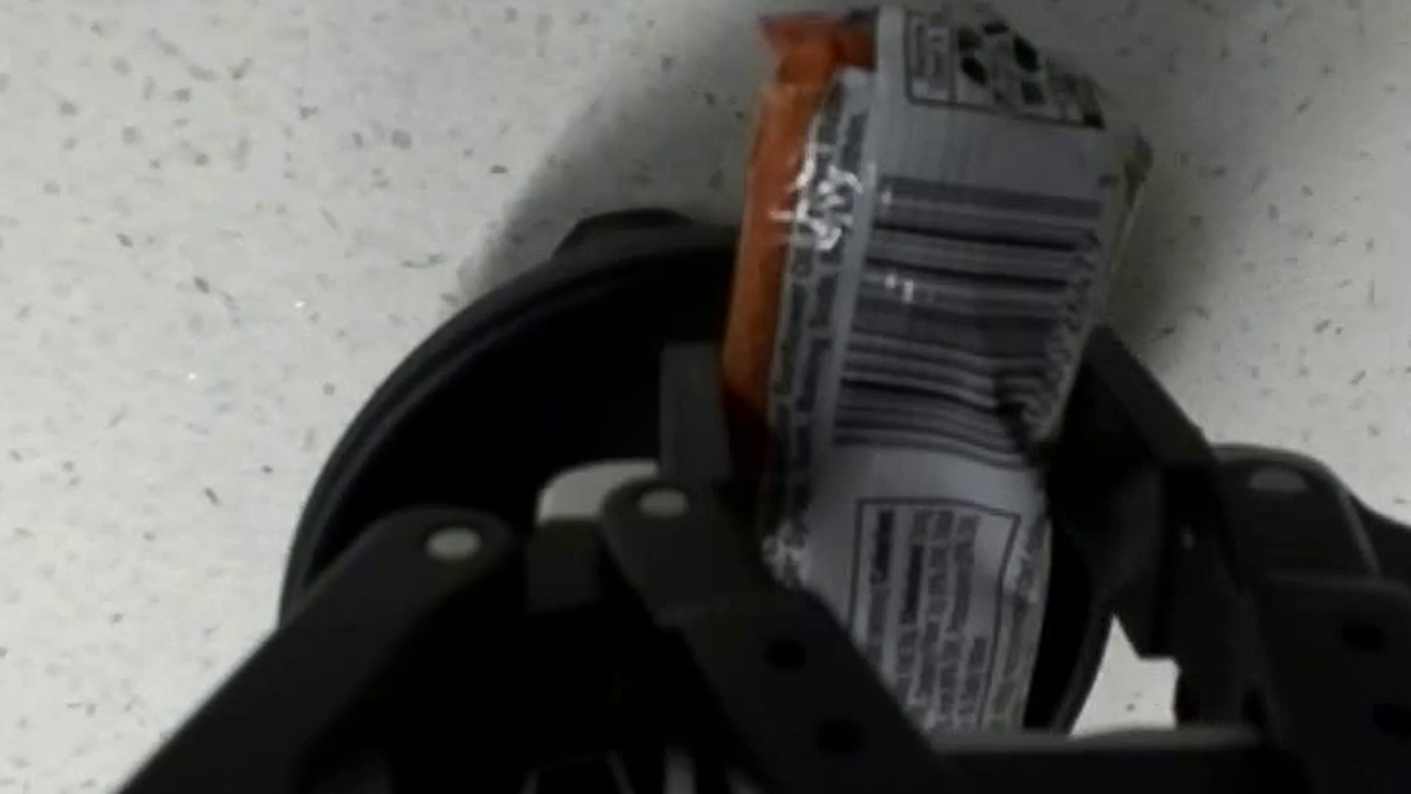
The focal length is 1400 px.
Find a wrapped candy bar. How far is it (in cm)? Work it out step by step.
Position in the image: (939, 310)
Opposite edges: (727, 332), (1069, 390)
Span in pixels = √((1069 − 727)² + (390 − 332)²) = 347 px
Physical span ≈ 3.7 cm
Distance from the camera = focal length × physical span / span in pixels = 1400 × 3.7 / 347 = 14.9 cm
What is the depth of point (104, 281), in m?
0.230
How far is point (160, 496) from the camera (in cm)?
24.6
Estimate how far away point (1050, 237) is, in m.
0.145
